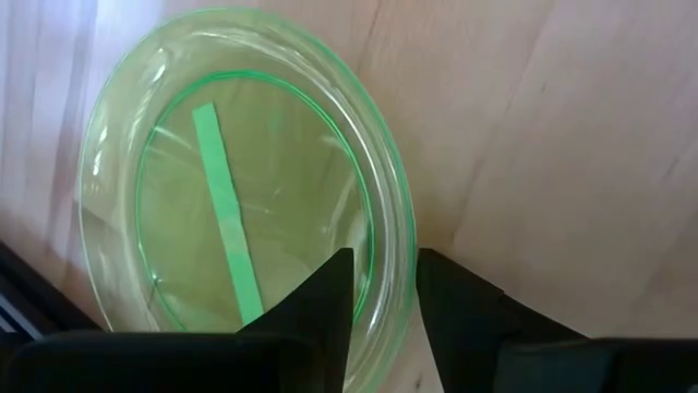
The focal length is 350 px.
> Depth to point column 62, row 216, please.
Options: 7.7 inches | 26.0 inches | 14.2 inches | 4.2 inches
7.7 inches
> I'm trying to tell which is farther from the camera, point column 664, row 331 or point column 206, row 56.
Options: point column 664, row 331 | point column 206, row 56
point column 206, row 56
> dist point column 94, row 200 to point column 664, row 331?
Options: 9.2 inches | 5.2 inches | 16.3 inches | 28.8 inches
9.2 inches
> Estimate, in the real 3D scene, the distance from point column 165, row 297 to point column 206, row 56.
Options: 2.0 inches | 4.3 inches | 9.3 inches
4.3 inches
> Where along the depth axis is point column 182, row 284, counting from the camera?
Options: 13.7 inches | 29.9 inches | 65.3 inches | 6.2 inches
6.2 inches
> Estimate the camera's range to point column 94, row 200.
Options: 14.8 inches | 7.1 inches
7.1 inches
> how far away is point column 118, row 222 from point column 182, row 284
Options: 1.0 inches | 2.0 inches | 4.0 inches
2.0 inches
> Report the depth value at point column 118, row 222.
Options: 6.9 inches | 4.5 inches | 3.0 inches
6.9 inches
